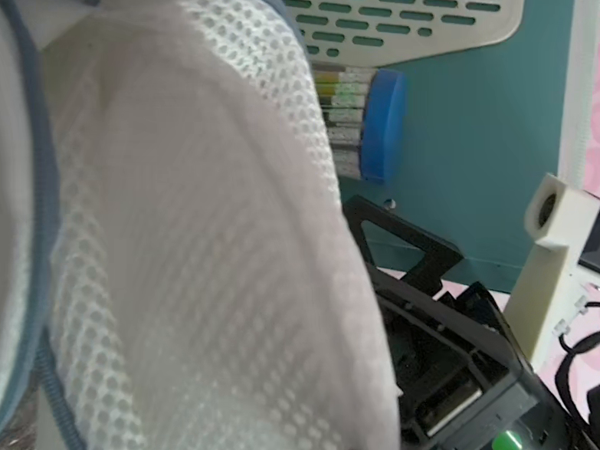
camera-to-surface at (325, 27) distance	38.9 cm
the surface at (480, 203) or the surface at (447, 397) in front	the surface at (447, 397)
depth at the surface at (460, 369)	20.6 cm
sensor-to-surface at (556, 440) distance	24.7 cm
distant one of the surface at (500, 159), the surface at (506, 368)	the surface at (500, 159)
